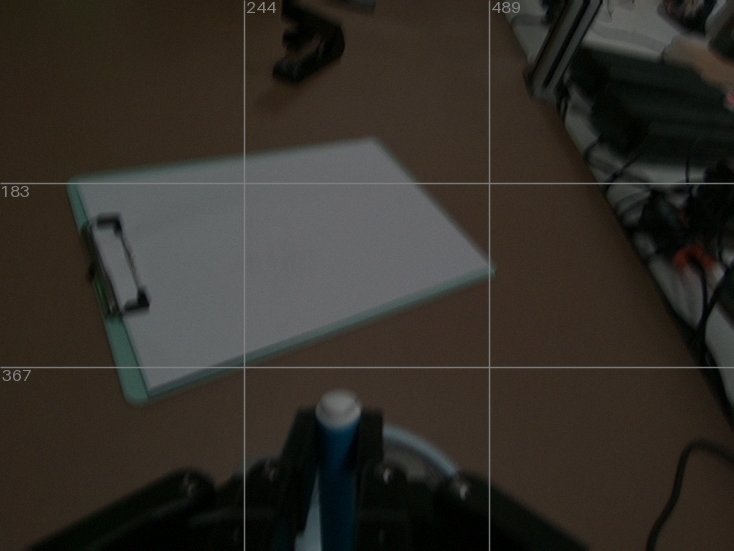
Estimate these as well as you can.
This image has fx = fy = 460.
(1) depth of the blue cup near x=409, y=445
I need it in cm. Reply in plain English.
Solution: Depth: 18.4 cm.
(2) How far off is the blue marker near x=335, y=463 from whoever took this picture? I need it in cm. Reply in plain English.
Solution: I'd say 14.8 cm.
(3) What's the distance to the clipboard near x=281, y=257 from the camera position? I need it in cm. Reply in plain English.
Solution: Looks like 36.8 cm.
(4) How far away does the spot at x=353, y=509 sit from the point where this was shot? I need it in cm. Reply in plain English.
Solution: 15.5 cm.
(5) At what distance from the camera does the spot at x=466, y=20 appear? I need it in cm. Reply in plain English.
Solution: Around 91.7 cm.
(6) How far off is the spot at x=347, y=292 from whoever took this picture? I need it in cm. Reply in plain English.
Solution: Somewhere near 35.8 cm.
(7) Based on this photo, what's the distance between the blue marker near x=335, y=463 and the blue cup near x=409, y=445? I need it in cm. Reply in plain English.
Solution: Just about 4.6 cm.
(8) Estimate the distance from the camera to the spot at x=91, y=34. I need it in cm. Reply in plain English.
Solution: Maybe 55.0 cm.
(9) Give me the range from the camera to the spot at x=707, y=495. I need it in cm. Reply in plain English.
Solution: Depth: 30.7 cm.
